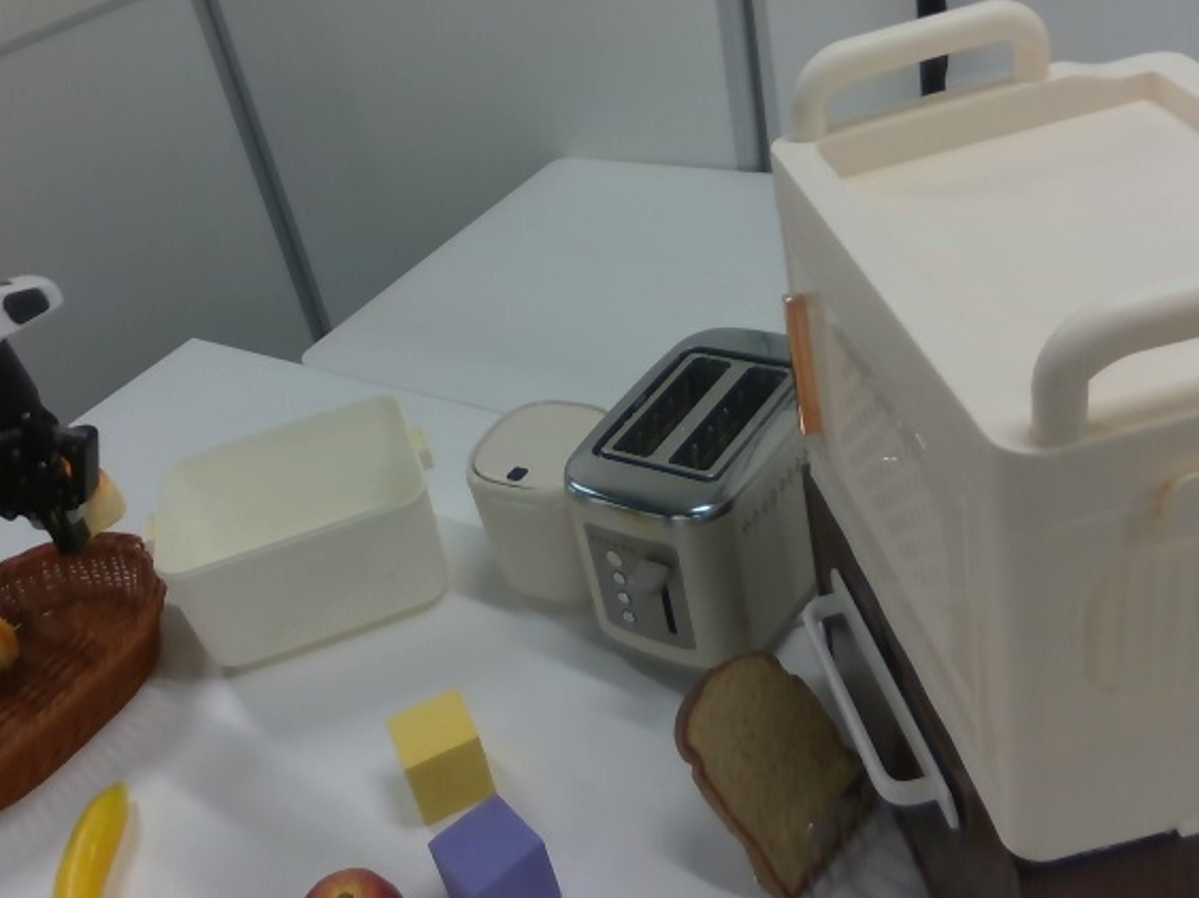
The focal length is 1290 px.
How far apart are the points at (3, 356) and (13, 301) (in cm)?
4.4
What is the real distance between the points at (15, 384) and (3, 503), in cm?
11.1
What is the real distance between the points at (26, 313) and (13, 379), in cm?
5.2
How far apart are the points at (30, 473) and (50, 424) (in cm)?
4.2
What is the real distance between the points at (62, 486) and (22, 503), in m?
0.03
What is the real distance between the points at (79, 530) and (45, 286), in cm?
20.3
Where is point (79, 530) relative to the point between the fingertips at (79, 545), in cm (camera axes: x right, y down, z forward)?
0.5, -1.4, -1.6
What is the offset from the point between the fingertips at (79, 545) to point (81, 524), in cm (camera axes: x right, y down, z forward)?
0.7, -1.9, -1.7
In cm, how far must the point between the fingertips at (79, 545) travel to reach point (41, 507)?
4.7
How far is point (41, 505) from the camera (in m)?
1.04
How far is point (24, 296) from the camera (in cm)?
97.9
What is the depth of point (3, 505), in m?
1.04
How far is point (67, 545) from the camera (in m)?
1.06
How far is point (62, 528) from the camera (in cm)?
104.4
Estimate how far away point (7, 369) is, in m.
0.98
